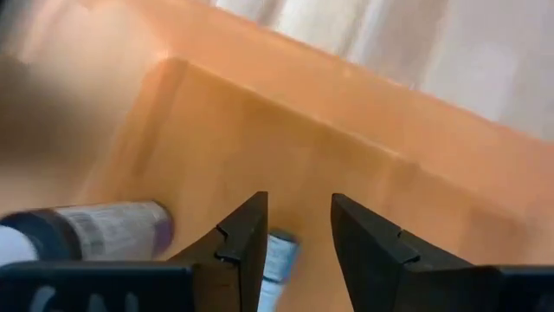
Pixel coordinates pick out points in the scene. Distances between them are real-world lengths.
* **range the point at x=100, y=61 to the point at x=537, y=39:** 0.261m.
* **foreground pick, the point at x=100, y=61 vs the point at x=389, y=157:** The point at x=389, y=157.
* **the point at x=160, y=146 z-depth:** 0.172m.
